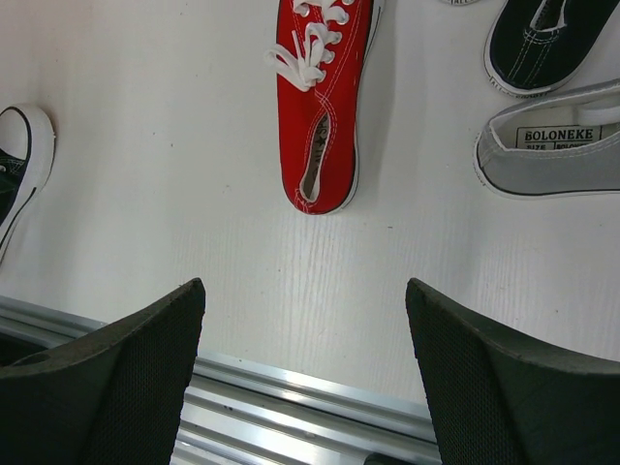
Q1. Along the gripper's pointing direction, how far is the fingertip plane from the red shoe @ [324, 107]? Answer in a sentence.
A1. Counting only the direction the gripper points, the red shoe @ [324, 107] is ahead of the jaw tips by 166 millimeters.

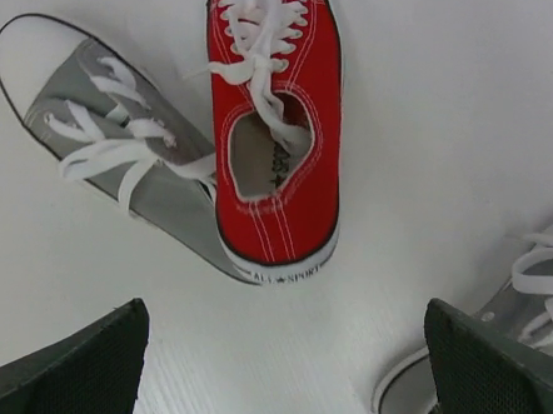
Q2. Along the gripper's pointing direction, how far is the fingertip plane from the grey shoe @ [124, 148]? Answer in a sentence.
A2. Counting only the direction the gripper points, the grey shoe @ [124, 148] is ahead of the jaw tips by 144 millimeters.

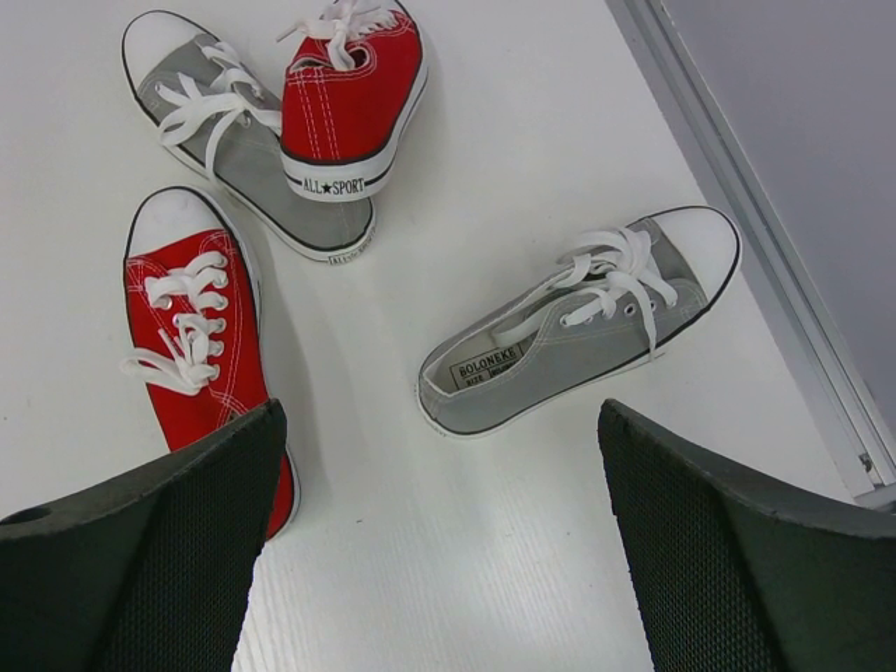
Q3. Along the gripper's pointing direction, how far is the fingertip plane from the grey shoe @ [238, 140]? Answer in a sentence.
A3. Counting only the direction the gripper points, the grey shoe @ [238, 140] is ahead of the jaw tips by 267 millimeters.

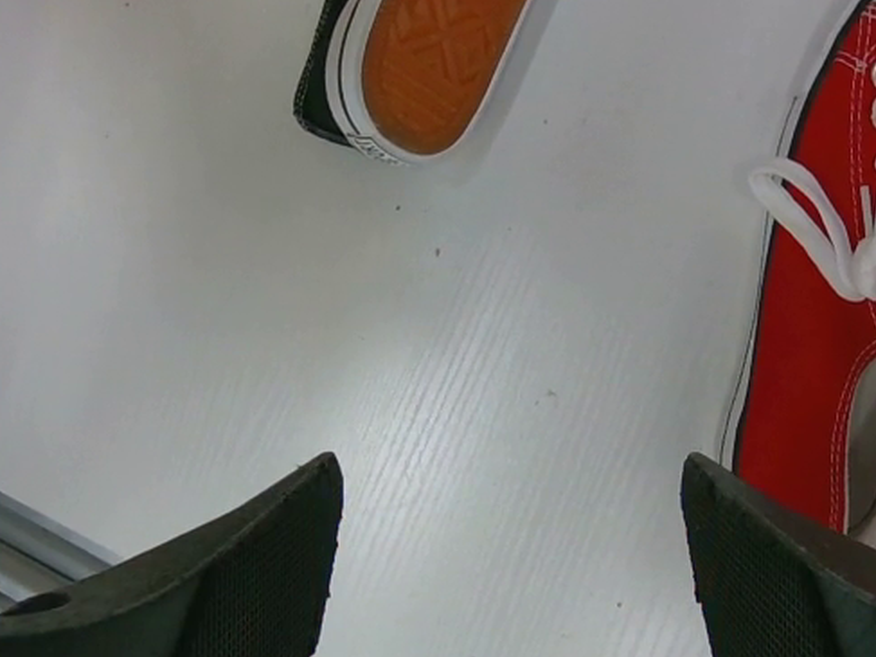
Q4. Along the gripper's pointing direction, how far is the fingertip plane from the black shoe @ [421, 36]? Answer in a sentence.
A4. Counting only the direction the gripper points, the black shoe @ [421, 36] is ahead of the jaw tips by 192 millimeters.

